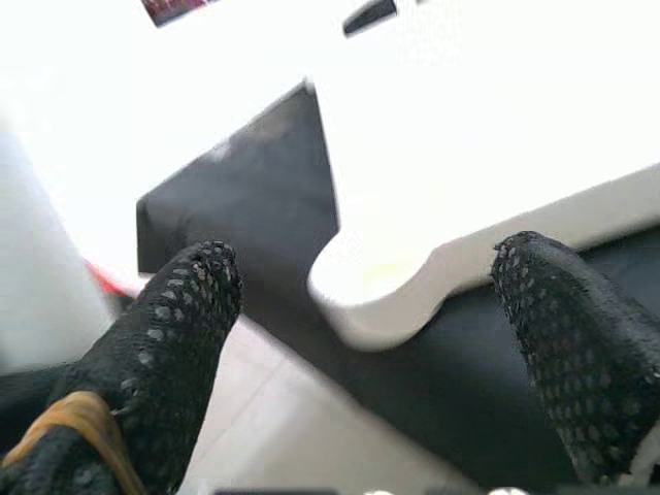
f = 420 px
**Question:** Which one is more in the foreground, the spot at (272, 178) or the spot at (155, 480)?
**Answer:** the spot at (155, 480)

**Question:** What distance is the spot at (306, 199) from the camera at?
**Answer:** roughly 0.389 m

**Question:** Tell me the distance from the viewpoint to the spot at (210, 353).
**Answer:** roughly 0.078 m

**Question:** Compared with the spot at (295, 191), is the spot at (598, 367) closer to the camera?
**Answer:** yes

